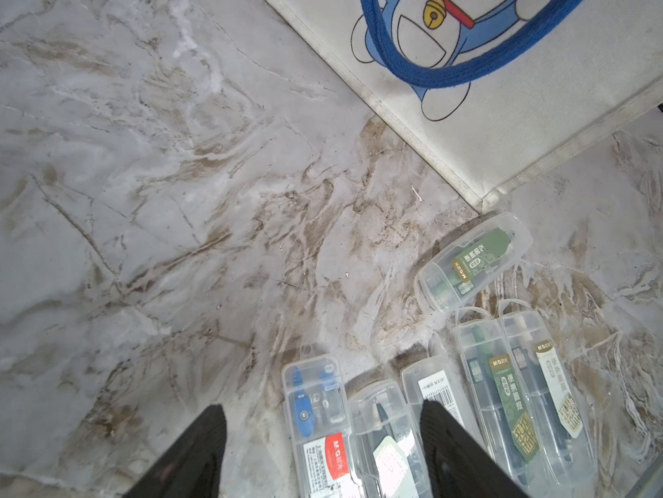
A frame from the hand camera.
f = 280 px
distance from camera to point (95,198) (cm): 20.1
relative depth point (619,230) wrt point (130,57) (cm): 9.7
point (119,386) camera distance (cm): 17.1
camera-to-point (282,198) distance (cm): 23.9
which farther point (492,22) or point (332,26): point (332,26)
